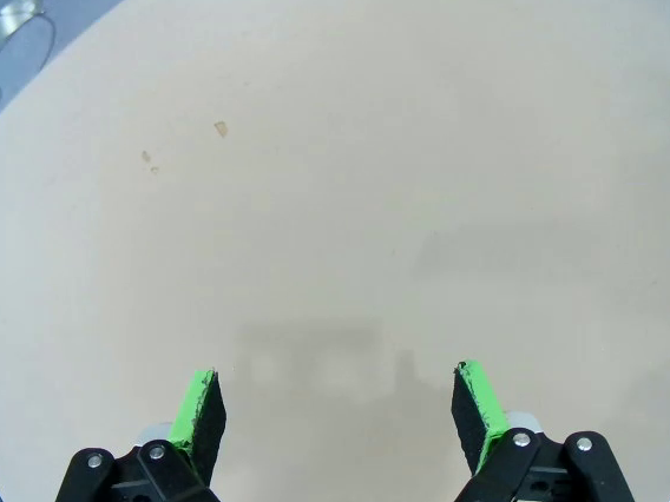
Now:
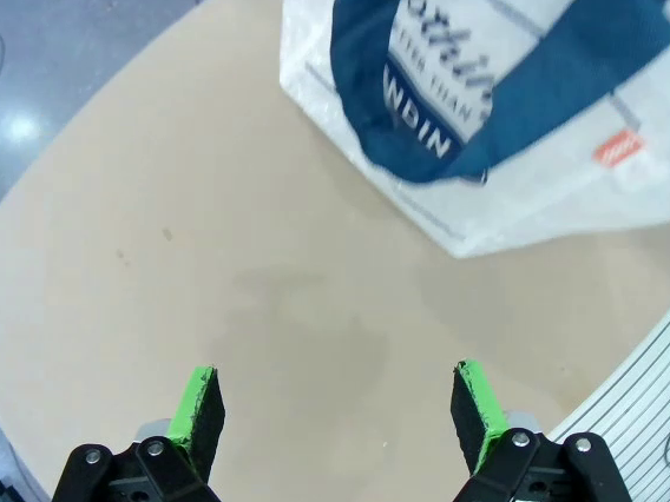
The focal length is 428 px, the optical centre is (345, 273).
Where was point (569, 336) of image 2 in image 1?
out of view
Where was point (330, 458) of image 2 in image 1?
[431, 499]
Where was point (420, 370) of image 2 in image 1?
[583, 362]
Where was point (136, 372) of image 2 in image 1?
[137, 333]
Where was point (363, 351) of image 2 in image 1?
[507, 326]
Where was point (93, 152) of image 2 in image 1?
[138, 33]
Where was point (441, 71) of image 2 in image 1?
out of view
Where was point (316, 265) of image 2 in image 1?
[445, 186]
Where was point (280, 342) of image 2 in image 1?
[377, 300]
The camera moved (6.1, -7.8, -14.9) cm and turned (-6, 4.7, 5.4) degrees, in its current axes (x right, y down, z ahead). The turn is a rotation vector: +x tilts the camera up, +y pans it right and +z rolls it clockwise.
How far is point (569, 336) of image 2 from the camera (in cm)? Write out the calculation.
In image 1: out of view, so can't triangulate
Depth ≈ 39.9 cm
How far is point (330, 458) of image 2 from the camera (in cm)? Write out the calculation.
In image 1: (431, 499)
Lens distortion: too large to triangulate
Depth ≈ 40.8 cm
